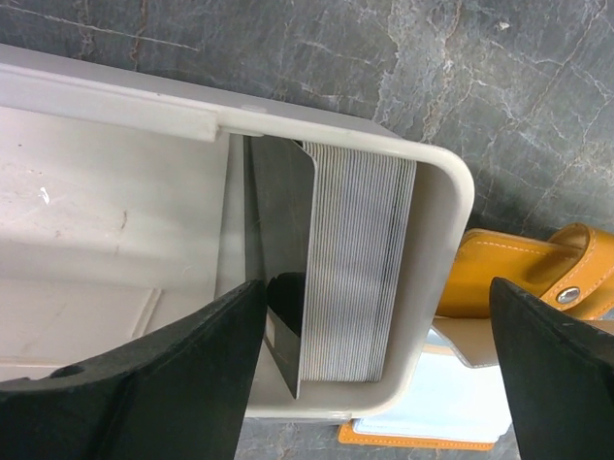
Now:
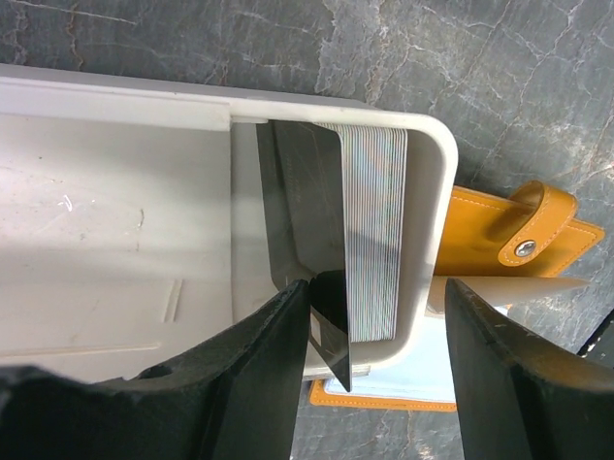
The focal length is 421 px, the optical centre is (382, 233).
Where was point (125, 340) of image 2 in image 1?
hidden
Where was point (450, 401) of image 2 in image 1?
[482, 444]
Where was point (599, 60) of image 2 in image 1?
out of view
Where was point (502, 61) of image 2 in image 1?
[568, 100]
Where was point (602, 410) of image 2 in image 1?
on the gripper
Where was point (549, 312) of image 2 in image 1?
hidden
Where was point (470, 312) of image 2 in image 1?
on the gripper
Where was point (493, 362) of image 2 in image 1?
on the gripper
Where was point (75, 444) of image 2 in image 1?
on the gripper
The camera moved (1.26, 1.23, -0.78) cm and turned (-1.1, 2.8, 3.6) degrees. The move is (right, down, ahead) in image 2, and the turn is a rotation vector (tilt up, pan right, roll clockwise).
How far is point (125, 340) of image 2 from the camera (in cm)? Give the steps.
Match in image 1: hidden, so can't triangulate
Depth ≈ 14.9 cm
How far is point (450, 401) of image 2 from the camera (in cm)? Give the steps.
Match in image 1: (482, 444)
Lens distortion: small
Corrected for the turn = (482, 444) rotated by (1.1, -2.8, -3.6) degrees = (472, 426)
Shift in y = 426 - 401 = 25 px
Pixels from centre = 426 - 233 = 193 px
Depth = (focal length * move down - pixels from centre * move ahead) / shift = (421 * 1.23 - 193 * (-0.78)) / 25 = (517.83 - (-150.54)) / 25 = 668.37 / 25 = 26.7 cm
